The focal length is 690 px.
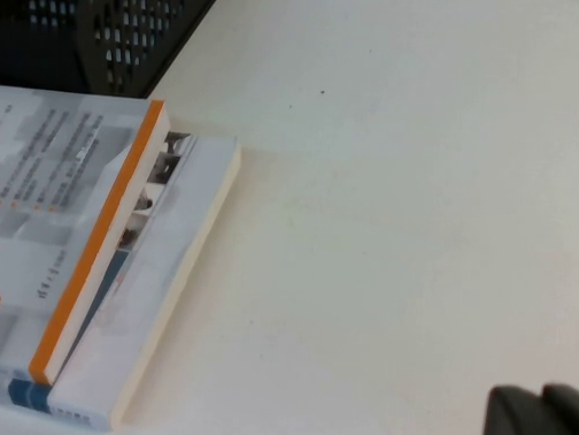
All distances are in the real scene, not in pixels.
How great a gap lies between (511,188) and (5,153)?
0.301 m

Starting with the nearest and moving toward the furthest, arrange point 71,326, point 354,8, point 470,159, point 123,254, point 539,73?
point 71,326 < point 123,254 < point 470,159 < point 539,73 < point 354,8

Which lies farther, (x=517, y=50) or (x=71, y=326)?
(x=517, y=50)

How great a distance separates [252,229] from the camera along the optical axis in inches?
16.32

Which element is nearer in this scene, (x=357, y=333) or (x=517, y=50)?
(x=357, y=333)

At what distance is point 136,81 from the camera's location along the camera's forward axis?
0.486 metres

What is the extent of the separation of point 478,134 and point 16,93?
296 mm

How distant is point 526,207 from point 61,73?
292 mm

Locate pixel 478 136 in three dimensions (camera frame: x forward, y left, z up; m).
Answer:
(0.462, -0.122, 0.052)

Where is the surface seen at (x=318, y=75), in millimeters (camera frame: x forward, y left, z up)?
(510, -21, 102)

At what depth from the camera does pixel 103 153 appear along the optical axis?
0.400 m

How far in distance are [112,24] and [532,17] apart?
313mm

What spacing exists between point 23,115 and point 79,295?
5.66 inches

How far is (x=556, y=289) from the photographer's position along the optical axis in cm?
38.2

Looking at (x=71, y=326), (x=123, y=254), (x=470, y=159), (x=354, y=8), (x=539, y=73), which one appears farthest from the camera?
(x=354, y=8)

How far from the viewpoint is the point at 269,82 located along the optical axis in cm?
50.7

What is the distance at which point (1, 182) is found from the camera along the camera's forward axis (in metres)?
0.386

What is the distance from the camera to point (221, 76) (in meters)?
0.513

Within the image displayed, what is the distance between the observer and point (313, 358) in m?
0.356

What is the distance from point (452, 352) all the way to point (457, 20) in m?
0.292

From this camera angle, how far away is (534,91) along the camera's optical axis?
489mm

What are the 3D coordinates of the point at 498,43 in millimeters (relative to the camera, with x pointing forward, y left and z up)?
(526, -151, 126)

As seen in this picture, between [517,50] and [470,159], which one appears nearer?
[470,159]
